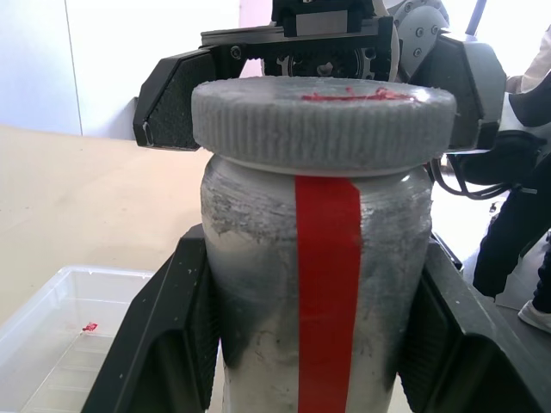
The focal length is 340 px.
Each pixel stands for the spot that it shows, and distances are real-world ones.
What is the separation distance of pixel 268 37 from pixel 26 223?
0.348 meters

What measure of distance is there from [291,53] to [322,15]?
0.67 inches

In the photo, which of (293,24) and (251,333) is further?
(293,24)

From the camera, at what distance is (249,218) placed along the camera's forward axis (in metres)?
0.058

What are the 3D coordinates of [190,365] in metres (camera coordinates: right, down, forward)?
(-0.015, 0.029, 0.062)

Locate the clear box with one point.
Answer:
(52, 345)

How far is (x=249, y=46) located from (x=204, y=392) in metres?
0.113

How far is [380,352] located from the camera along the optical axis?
0.066 m

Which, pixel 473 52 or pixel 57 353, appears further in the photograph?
pixel 57 353

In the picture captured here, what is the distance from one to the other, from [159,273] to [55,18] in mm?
991

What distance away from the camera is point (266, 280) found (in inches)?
2.35

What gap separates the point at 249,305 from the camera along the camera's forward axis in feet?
0.210

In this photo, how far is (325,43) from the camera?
12.6cm

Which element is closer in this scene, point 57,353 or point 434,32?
point 434,32

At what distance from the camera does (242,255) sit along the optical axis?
60mm

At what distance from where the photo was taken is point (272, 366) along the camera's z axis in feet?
0.218

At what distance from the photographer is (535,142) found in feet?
0.948

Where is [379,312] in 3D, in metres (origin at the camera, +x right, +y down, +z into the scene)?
(0.019, 0.019, 0.061)
